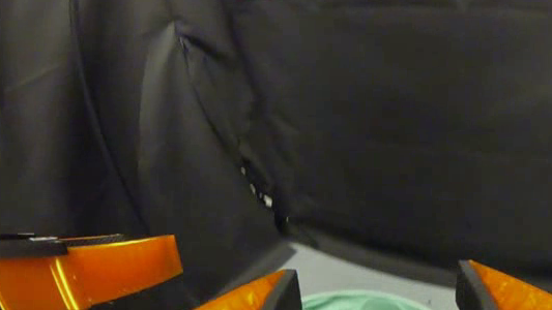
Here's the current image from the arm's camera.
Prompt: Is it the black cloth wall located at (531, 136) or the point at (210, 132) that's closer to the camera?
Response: The black cloth wall located at (531, 136).

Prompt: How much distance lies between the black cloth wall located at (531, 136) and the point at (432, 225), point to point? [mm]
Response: Around 418 mm.

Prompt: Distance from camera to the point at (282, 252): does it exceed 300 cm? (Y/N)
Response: N

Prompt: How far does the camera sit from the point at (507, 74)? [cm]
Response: Around 55.7 cm.

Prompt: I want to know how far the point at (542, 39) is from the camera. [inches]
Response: I'd say 18.7 in.

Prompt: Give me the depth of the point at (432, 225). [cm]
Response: 86.5 cm.

